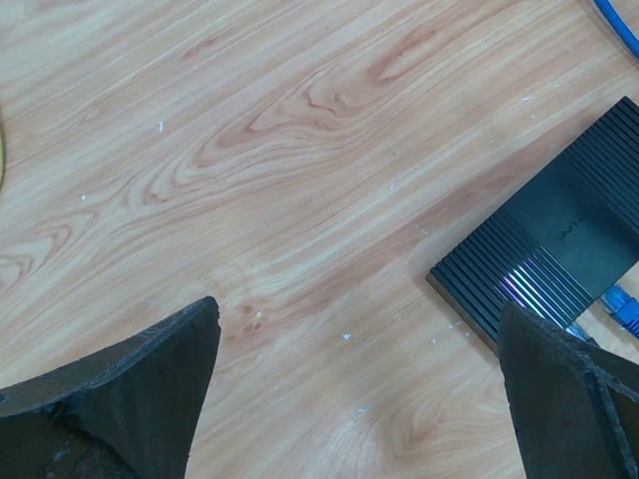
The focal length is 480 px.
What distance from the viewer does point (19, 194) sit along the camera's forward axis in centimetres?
31.9

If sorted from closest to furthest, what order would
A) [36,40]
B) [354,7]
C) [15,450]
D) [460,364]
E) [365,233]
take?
1. [15,450]
2. [460,364]
3. [365,233]
4. [354,7]
5. [36,40]

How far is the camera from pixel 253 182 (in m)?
0.294

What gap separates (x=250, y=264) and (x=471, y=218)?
129 mm

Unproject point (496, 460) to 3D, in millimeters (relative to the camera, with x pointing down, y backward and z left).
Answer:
(113, -237, -91)

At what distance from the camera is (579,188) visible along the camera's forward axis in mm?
234

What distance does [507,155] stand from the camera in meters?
0.271

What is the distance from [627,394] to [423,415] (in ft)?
0.604

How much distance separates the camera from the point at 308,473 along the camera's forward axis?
0.252m

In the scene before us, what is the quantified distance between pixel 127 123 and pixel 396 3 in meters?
0.186

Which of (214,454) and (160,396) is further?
(214,454)

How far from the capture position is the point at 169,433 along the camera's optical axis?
0.370ft

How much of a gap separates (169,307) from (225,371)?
50mm

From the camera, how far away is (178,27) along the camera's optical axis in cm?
32.7

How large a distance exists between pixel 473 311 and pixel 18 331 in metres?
0.262

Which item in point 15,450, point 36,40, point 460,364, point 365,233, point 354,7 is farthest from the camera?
point 36,40

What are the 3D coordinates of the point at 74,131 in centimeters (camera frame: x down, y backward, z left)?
(-6.8, -32.2, 15.5)

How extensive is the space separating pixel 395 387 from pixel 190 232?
0.148m

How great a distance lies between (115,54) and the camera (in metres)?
0.330

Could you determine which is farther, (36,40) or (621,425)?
(36,40)

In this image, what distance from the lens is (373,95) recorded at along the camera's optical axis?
293mm

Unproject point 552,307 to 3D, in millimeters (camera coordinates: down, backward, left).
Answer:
(33, -224, -113)

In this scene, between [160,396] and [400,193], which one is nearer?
[160,396]
